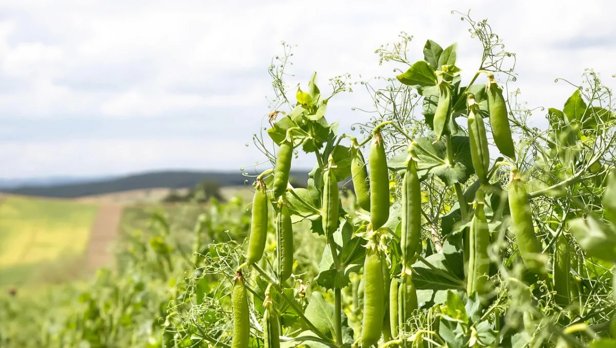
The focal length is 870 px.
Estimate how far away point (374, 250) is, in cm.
59.1
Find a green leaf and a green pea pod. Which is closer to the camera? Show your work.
Green leaf: at (347, 256), depth ≈ 67.7 cm
Green pea pod: at (410, 215), depth ≈ 59.3 cm
Compare the depths: 59.3 < 67.7
Closer: green pea pod
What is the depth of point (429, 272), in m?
0.631
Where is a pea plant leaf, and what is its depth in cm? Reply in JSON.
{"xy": [439, 160], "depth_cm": 63.4}
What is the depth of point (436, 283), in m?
0.635
